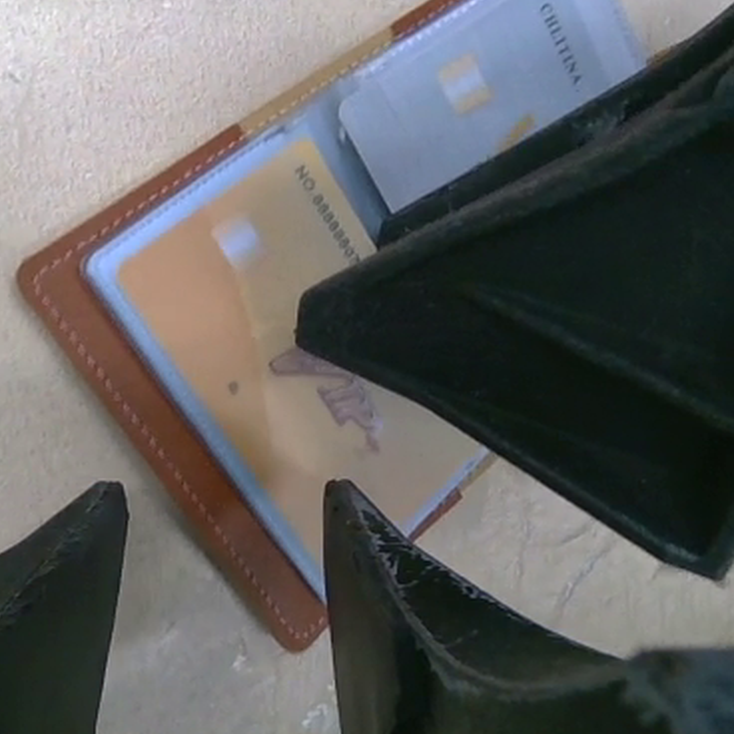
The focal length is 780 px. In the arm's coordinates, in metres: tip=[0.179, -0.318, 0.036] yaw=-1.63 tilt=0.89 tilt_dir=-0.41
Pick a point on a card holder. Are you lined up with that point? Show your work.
Card holder: pixel (236, 539)
Where the gripper would land if lowered straight down: (189, 482)
Offset right in the image: about 0.012 m
Offset up in the image: about -0.013 m
Image right, in the arm's axes = (cos(yaw), sin(yaw)) = (cos(-1.63), sin(-1.63)) = (-0.059, -0.998)
Image up, in the arm's axes = (-sin(yaw), cos(yaw)) = (0.998, -0.059)
Move = offset right * image right + offset up * image up = 0.012 * (-0.059, -0.998) + (-0.013) * (0.998, -0.059) = (-0.014, -0.011) m
Goal = tip + move = (0.179, -0.318) + (-0.014, -0.011) = (0.165, -0.329) m
Distance to move = sqrt((-0.014)^2 + (-0.011)^2) = 0.018 m
Lined up (within 0.02 m)? 0.018 < 0.02, so yes
